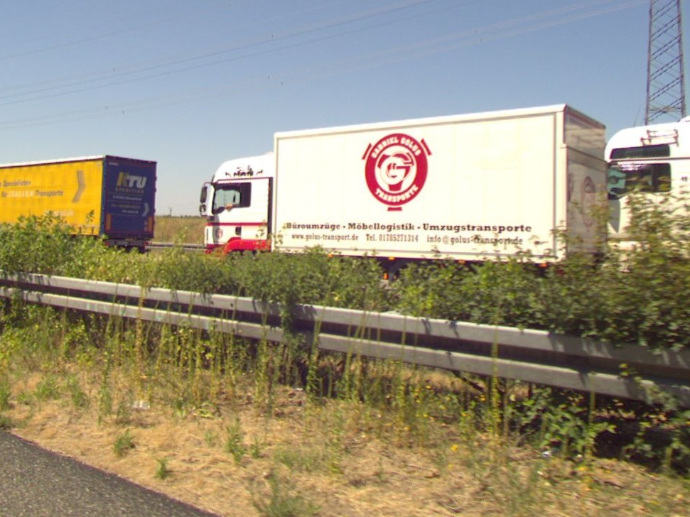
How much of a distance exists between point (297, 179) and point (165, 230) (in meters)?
11.3

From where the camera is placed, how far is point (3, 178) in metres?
28.8

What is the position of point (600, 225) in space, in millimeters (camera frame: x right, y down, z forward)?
(1493, -203, 4467)

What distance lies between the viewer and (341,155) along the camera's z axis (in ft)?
48.8

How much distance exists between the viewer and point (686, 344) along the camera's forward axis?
3.86 m

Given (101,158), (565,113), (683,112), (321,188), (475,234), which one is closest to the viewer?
(475,234)

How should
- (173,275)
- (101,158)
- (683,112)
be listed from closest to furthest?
(173,275), (683,112), (101,158)

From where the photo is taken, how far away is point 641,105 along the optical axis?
11.6 metres

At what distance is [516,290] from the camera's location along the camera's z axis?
4.79 meters

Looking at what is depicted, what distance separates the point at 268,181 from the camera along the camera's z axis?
1538cm

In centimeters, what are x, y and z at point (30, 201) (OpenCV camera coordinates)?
(-1288, -223, 2759)

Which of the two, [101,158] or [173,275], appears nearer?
[173,275]

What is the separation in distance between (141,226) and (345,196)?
38.2 ft

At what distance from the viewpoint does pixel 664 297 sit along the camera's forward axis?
3785 mm

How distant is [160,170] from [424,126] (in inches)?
546

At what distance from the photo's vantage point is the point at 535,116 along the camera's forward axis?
1245 centimetres

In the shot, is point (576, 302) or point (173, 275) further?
point (173, 275)

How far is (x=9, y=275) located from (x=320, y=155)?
8.75 meters

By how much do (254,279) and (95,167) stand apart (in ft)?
72.2

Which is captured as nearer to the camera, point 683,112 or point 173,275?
point 173,275

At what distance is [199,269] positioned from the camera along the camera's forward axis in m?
5.89

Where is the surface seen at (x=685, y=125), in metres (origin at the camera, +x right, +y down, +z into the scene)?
(5.05, -1.98, 11.37)

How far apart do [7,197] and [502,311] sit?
94.0 ft
